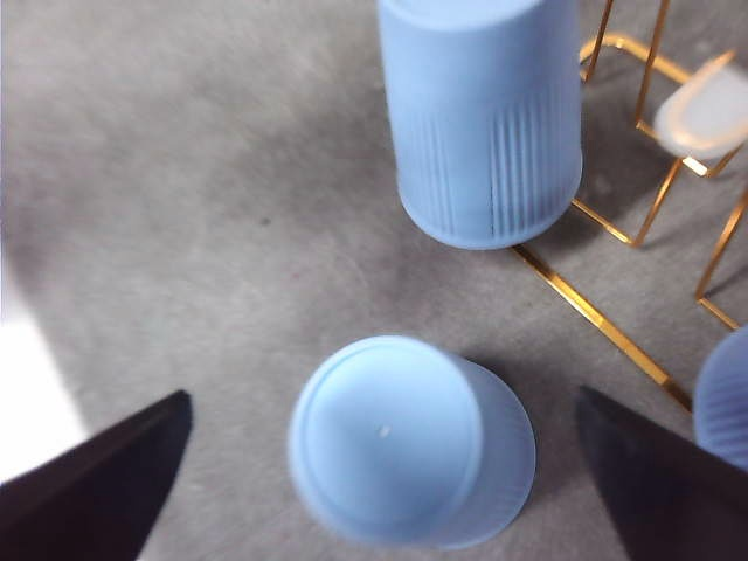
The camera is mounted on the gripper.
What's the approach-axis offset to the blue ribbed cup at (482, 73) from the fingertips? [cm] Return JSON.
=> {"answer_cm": 6}
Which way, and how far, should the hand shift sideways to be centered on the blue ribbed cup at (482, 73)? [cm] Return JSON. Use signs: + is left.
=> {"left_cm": -3}
